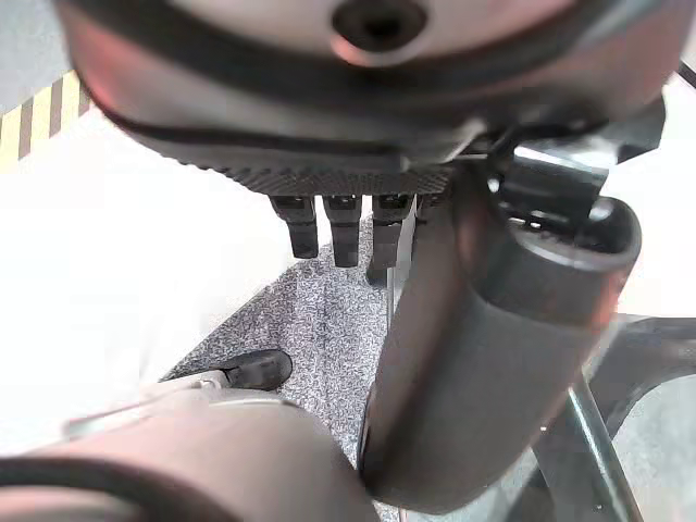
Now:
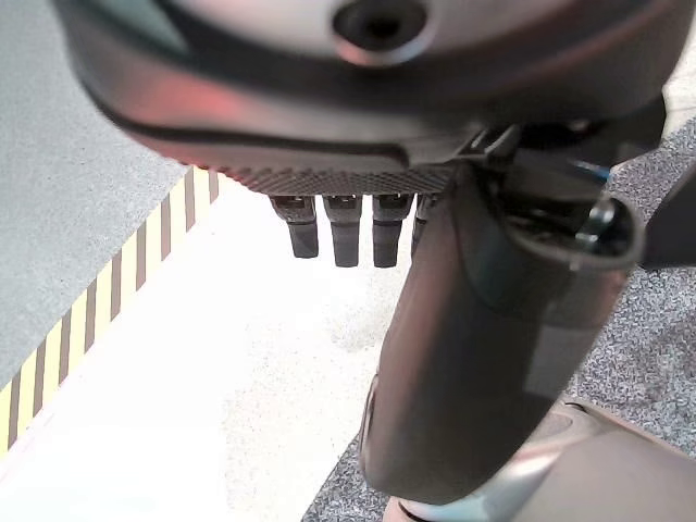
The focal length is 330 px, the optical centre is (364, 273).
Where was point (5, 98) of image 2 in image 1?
out of view
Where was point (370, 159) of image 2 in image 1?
on the gripper
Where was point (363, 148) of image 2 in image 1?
on the gripper
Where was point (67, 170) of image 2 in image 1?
out of view
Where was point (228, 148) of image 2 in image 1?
on the gripper
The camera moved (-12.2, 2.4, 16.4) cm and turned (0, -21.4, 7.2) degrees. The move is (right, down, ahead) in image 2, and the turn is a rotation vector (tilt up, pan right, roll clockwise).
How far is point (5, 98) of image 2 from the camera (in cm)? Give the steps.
Same point in image 1: out of view, so can't triangulate
Depth ≈ 71.4 cm
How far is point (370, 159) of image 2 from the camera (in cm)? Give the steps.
Same point in image 1: it moves with the camera, so can't triangulate
Depth ≈ 6.8 cm
